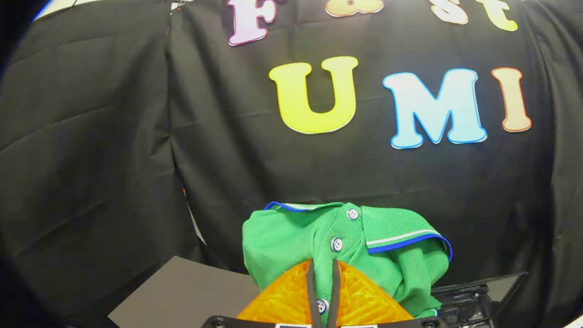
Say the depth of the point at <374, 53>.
About 69.5 cm
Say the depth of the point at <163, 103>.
About 83.0 cm
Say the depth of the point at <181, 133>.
About 86.5 cm
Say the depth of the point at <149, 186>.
About 76.5 cm
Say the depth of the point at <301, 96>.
About 79.9 cm
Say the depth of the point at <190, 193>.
About 89.3 cm
